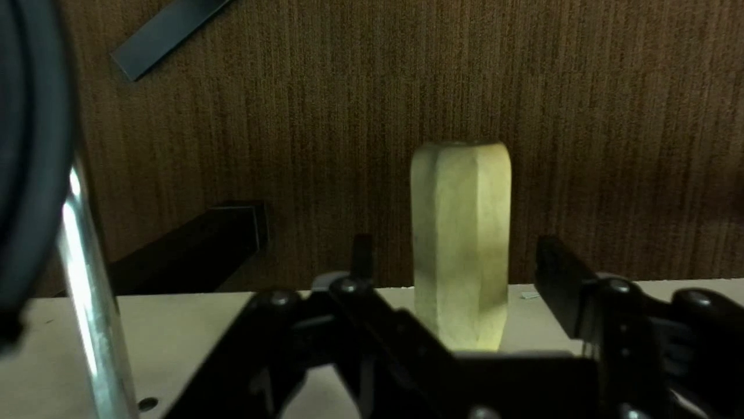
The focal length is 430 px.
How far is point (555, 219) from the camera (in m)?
1.005
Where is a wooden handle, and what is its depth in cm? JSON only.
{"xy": [462, 238], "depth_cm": 13.6}
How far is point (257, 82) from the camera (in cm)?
95.2
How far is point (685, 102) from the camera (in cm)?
93.2
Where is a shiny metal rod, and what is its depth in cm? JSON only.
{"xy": [96, 303], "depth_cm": 16.7}
